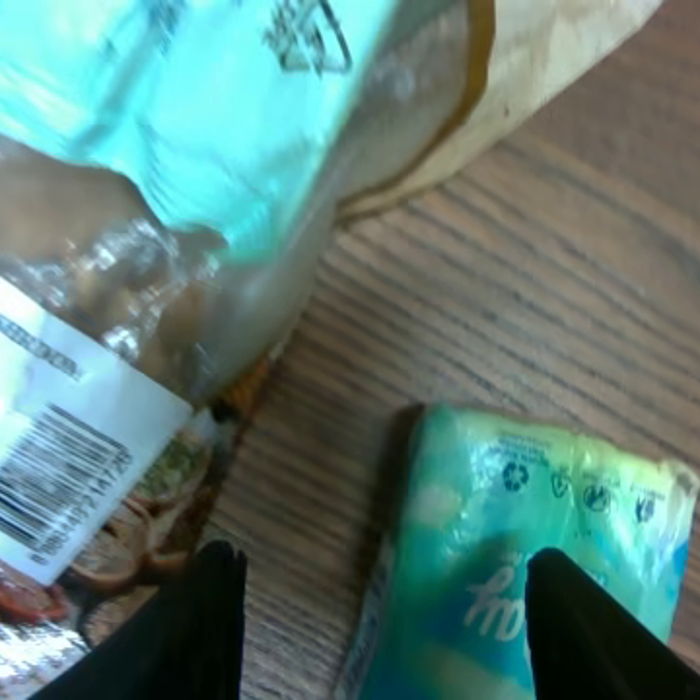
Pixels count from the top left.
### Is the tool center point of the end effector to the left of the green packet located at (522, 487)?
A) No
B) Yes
B

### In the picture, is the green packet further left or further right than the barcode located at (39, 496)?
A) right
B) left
A

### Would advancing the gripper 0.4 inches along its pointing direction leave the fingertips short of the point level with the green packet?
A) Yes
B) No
A

